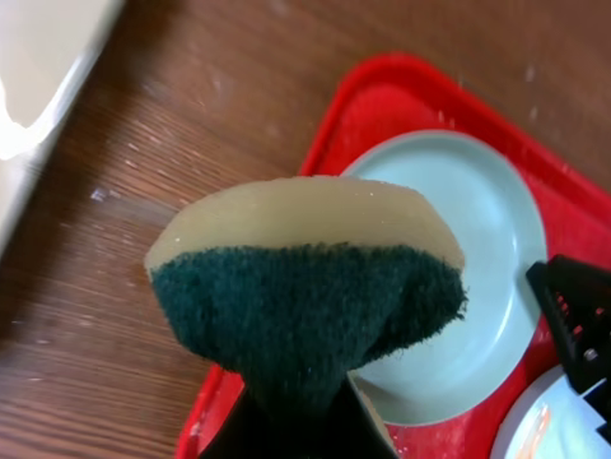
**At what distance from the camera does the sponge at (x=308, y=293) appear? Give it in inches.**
2.4 in.

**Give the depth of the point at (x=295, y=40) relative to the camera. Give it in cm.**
24.2 cm.

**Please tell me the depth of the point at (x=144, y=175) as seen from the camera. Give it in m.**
0.219 m.

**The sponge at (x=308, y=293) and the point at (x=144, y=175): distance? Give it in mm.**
183 mm.

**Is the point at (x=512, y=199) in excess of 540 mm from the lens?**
No.

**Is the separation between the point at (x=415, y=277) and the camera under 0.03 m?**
No.

